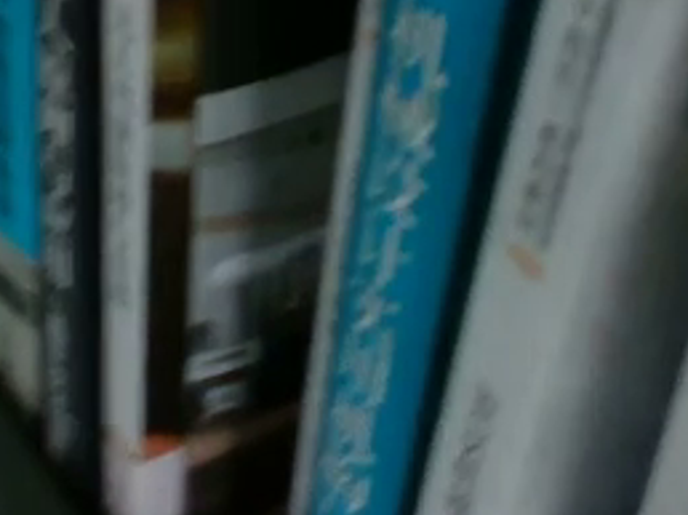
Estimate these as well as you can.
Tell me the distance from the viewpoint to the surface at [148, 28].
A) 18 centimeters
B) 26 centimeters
B
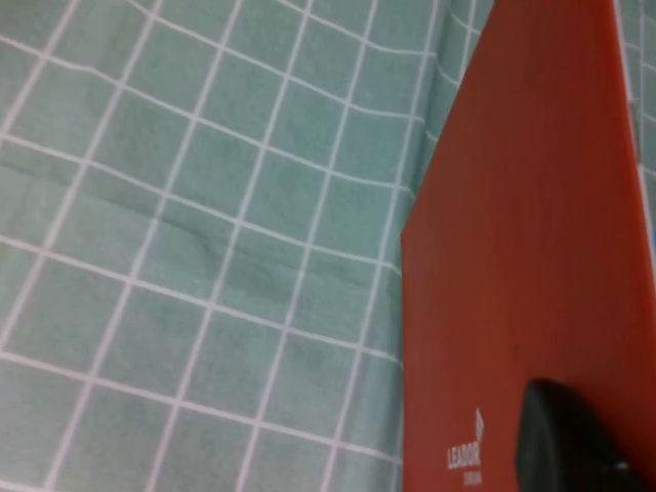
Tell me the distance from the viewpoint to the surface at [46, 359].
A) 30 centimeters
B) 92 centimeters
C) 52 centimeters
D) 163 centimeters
A
